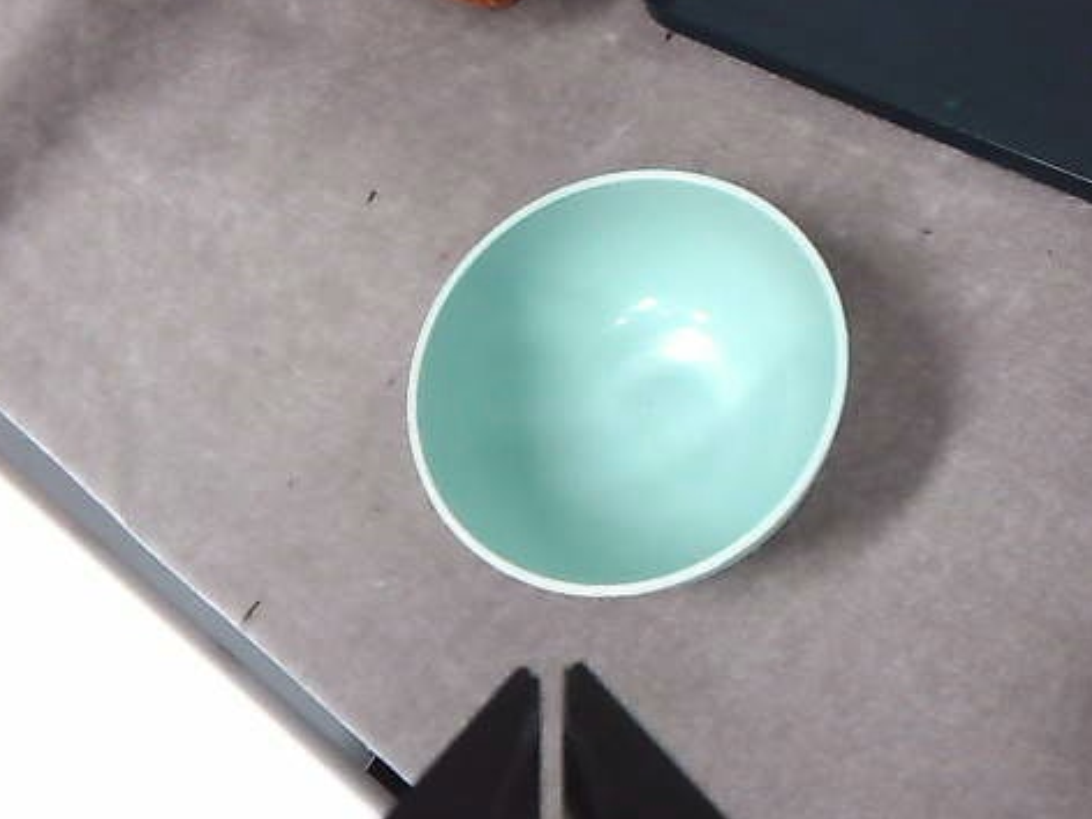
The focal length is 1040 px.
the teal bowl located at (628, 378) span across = 12.2 cm
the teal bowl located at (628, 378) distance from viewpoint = 33.1 cm
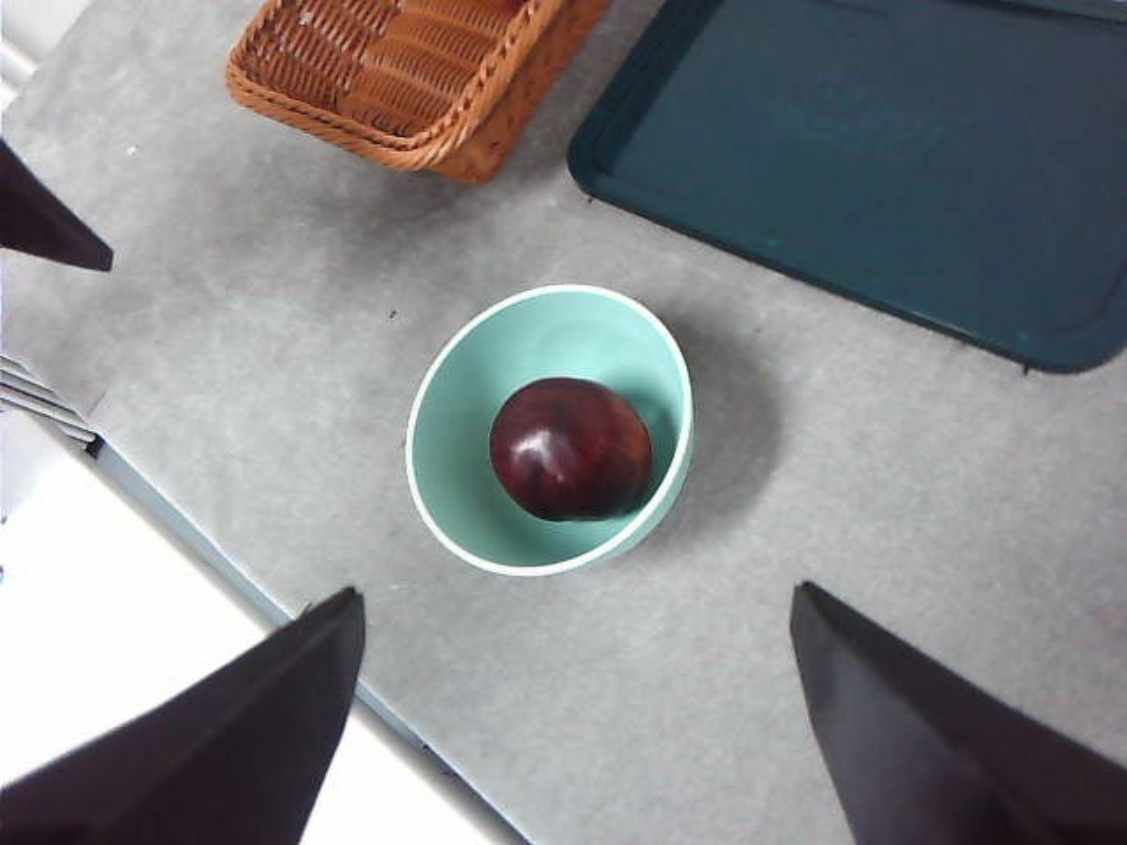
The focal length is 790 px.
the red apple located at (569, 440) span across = 6.4 cm
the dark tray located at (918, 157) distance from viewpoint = 34.3 cm
